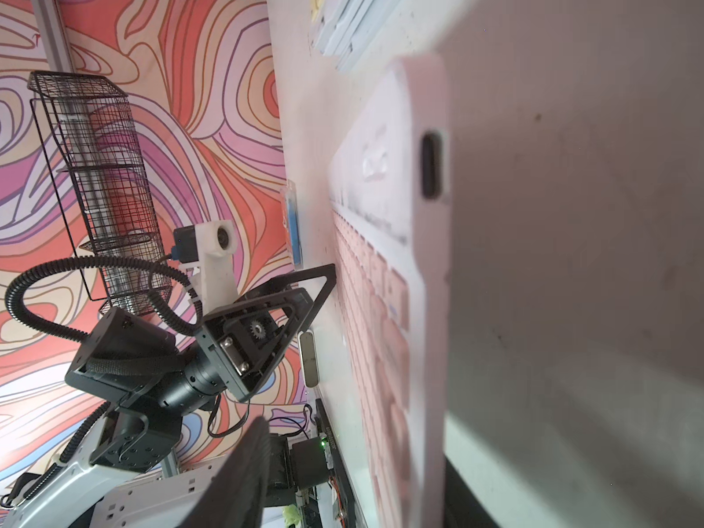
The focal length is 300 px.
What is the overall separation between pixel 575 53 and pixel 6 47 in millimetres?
818

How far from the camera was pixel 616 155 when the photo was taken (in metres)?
0.070

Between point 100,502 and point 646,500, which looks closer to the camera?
point 646,500

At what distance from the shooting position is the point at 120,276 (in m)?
0.576

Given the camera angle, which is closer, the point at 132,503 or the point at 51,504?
the point at 51,504

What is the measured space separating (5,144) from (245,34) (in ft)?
1.580

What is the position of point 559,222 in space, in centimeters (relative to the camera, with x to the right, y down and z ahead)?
(5.6, -1.0, 8.4)

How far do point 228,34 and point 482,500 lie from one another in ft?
2.460

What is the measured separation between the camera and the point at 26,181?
20.22 inches

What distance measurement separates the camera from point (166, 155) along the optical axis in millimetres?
584

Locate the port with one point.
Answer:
(430, 165)

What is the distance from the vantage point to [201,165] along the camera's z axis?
0.609 metres

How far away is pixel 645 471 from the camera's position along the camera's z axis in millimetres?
74

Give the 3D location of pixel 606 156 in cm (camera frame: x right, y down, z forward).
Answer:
(5.8, -2.3, 7.1)

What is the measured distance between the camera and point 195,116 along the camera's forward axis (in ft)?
1.923

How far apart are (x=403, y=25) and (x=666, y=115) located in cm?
11.3

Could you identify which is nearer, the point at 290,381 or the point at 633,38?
the point at 633,38

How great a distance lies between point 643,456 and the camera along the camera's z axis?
74 millimetres
